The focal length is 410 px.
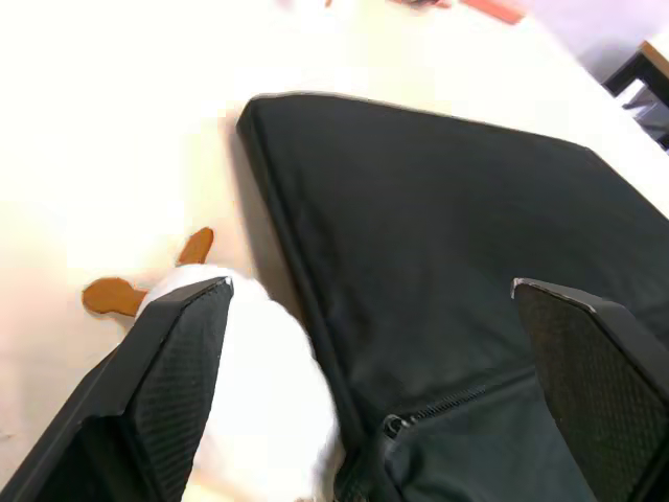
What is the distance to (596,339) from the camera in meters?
0.070

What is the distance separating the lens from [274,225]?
0.207m

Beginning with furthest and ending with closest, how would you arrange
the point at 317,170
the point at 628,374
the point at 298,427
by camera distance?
the point at 317,170, the point at 298,427, the point at 628,374

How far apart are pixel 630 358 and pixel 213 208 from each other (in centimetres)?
19.6

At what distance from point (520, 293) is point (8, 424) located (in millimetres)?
162

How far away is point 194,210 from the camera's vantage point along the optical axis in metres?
0.214

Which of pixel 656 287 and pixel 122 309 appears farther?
pixel 656 287

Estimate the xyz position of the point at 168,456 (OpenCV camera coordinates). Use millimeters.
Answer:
(-27, 33, 66)

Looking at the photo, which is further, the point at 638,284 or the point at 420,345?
the point at 638,284

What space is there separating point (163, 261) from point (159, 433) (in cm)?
13.8

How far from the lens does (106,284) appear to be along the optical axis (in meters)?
0.172

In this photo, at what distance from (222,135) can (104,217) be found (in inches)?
3.74

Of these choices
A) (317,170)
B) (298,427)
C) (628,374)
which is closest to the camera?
(628,374)

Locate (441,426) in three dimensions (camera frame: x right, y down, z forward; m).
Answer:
(0.042, 0.068, 0.158)

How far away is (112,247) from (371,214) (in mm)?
128

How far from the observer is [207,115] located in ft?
0.874

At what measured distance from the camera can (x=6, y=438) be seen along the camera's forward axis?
0.130 meters

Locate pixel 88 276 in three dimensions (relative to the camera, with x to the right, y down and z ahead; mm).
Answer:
(-104, 11, 172)

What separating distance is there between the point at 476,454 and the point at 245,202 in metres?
0.167

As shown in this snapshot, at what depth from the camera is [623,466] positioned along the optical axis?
65 millimetres

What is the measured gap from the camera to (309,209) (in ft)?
0.689

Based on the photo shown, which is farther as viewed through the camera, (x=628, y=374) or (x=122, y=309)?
(x=122, y=309)

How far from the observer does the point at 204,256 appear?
19.9cm
